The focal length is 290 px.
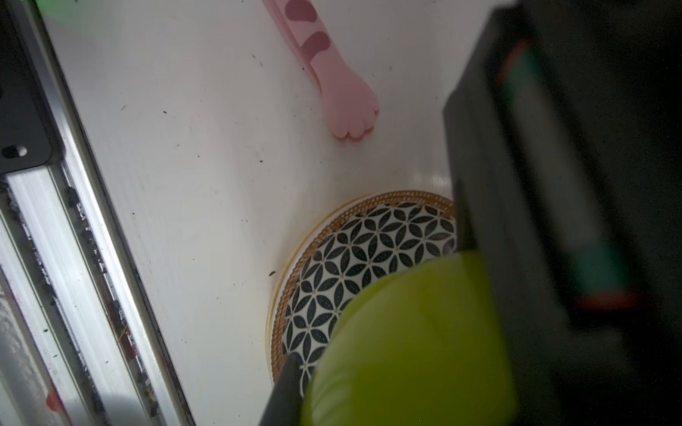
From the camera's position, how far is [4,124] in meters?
0.146

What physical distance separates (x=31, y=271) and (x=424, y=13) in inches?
13.70

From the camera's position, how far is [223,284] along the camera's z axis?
21.4cm

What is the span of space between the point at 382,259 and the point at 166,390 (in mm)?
188

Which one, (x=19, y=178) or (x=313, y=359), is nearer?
(x=19, y=178)

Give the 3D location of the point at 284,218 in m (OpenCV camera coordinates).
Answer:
(-0.046, 0.004, 0.228)

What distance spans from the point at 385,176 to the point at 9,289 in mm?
271

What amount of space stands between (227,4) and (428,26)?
17.4 cm

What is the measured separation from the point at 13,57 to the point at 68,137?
0.148 feet

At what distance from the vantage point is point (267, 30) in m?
0.205

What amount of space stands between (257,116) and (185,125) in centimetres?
5.1

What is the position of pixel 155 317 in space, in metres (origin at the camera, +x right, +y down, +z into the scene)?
(-0.134, 0.070, 0.200)

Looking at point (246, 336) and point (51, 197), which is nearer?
point (51, 197)

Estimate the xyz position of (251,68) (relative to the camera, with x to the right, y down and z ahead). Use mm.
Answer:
(-66, -99, 204)

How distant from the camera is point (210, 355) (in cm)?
21.6

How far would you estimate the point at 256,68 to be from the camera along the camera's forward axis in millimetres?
205

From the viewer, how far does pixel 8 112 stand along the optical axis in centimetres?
14.6

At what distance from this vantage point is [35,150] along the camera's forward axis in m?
0.154

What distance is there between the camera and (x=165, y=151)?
0.187 metres

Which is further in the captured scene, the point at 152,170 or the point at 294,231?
the point at 294,231

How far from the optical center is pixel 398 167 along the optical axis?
10.54 inches
